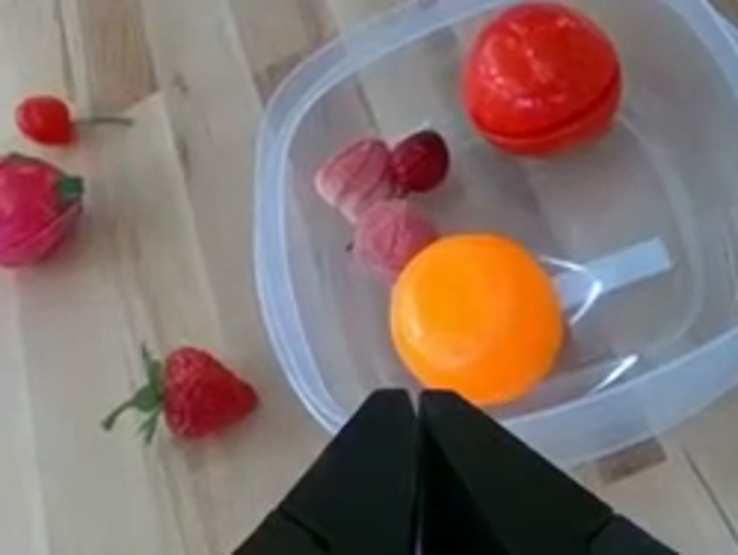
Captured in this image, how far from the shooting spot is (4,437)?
1.258 ft

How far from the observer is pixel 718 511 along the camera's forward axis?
0.918 feet

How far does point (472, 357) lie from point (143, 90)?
23.5 centimetres

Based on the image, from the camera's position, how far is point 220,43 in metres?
0.438

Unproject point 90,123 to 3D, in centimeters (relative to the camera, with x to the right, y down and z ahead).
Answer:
(-13.1, -7.2, 44.6)

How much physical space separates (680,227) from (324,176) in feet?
0.430

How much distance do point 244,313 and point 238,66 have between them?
0.123m

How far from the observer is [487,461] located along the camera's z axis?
8.6 centimetres

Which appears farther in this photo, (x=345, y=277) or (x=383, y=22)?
(x=383, y=22)

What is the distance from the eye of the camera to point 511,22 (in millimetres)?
322

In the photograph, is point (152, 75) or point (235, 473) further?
point (152, 75)

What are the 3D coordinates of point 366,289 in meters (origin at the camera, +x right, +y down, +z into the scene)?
(-0.001, 0.004, 0.354)

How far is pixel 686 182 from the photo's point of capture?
32.7cm

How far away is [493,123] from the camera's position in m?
0.320

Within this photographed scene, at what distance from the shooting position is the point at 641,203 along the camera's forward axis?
12.96 inches

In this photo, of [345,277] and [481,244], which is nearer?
[481,244]

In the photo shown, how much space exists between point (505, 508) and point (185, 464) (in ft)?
0.945

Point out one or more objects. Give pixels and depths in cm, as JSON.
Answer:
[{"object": "orange ball", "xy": [475, 313], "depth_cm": 28.6}, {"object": "red tomato", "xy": [540, 69], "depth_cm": 30.9}]
